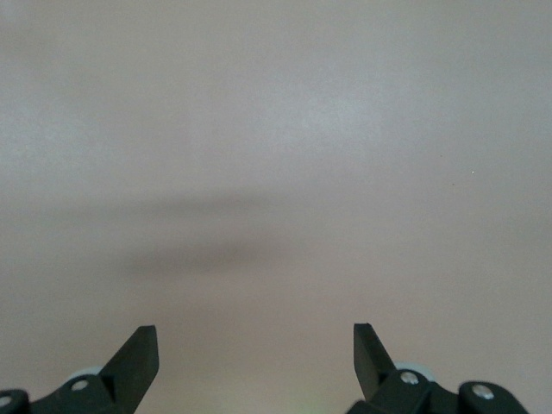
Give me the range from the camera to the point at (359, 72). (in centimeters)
56.4
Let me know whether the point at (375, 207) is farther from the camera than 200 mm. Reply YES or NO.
YES
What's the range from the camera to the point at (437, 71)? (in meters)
0.564
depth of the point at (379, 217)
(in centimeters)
60.8
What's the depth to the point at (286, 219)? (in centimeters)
60.8
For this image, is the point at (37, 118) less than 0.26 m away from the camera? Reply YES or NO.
NO
